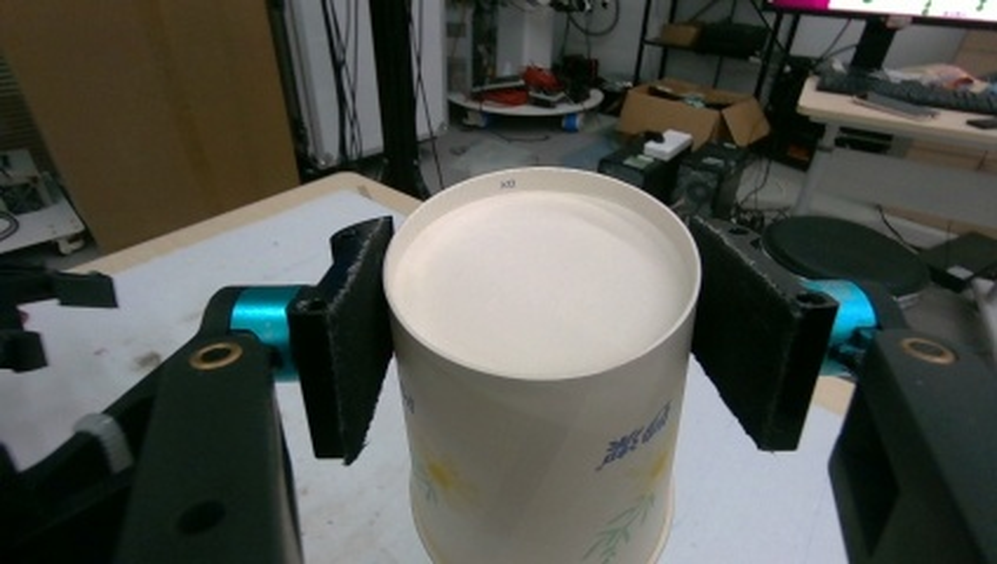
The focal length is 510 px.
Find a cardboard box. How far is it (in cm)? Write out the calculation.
Location: (732, 121)
Endpoints: (627, 102), (767, 131)
Span in the image = √((767 - 627)² + (131 - 102)²) = 143 px
Physical span ≈ 70.6 cm
Distance from the camera = focal length × physical span / span in the image = 510 × 70.6 / 143 = 251.8 cm
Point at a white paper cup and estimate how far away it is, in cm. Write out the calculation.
Location: (542, 266)
Endpoints: (398, 366), (685, 366)
Span in the image = 685 - 398 = 287 px
Physical span ≈ 4.9 cm
Distance from the camera = focal length × physical span / span in the image = 510 × 4.9 / 287 = 8.7 cm
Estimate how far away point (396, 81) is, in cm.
142.3
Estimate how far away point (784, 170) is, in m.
2.550
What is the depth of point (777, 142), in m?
2.619
